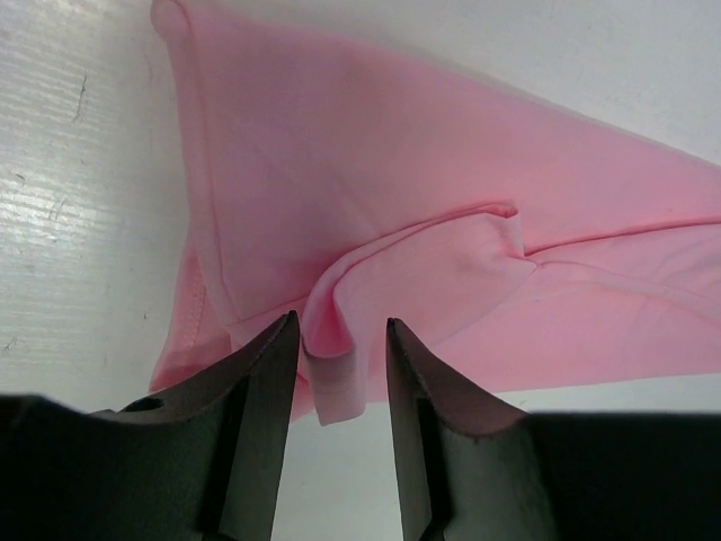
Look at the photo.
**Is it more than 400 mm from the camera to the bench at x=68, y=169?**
Nope.

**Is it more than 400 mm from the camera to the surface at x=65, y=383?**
Nope.

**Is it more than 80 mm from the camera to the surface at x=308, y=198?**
Yep.

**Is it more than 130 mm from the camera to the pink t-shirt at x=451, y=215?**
Yep.

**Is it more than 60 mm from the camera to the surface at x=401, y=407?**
Yep.

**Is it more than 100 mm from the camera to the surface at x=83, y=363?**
Yep.

